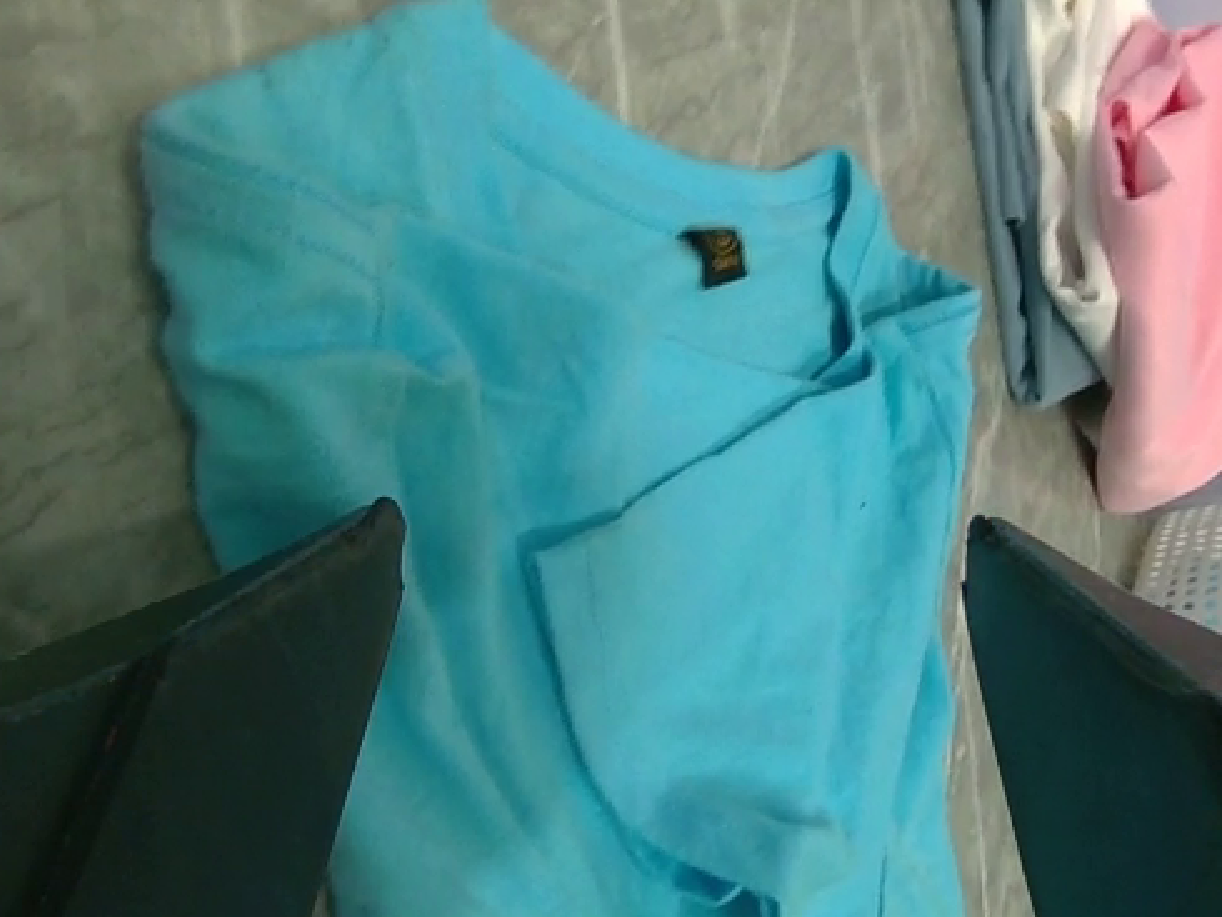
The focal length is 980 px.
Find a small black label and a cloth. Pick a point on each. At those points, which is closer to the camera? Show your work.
Small black label: at (718, 246), depth ≈ 26.3 cm
Cloth: at (1213, 248), depth ≈ 51.2 cm
Depths: 26.3 < 51.2
Closer: small black label
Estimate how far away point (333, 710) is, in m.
0.124
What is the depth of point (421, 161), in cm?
18.6
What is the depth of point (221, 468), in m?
0.149
